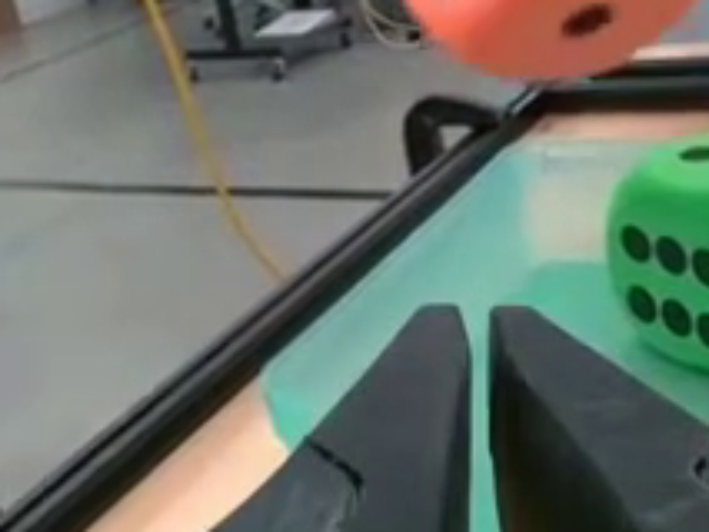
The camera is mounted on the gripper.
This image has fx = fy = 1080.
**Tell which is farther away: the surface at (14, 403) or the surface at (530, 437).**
the surface at (14, 403)

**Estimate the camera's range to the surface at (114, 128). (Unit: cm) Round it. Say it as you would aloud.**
four hundred twenty-three centimetres

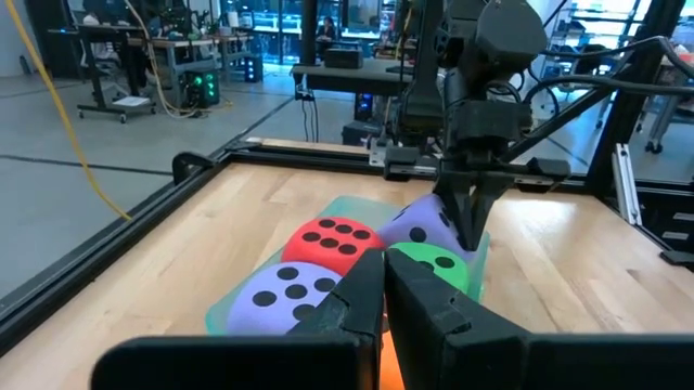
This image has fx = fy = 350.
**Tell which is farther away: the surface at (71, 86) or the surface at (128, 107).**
the surface at (71, 86)

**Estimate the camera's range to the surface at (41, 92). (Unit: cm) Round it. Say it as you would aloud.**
four hundred fifty-two centimetres

